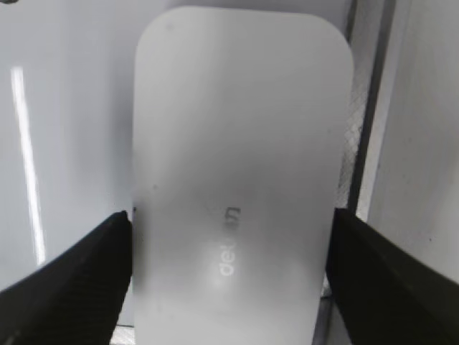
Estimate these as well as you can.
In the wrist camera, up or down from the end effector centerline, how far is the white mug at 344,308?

I can't tell, because I don't see any white mug.

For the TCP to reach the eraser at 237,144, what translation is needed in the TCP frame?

0.003 m to the right, 0.034 m up, 0.002 m back

